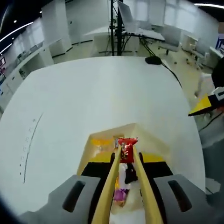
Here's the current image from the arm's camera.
the cream hexagonal tray at (109, 134) distance to camera (meters): 0.235
estimated depth of the small red snack packet at (127, 148) (meters): 0.133
pixel (122, 63) vs pixel (182, 93) farther: pixel (122, 63)
pixel (157, 53) camera depth (meters): 2.235
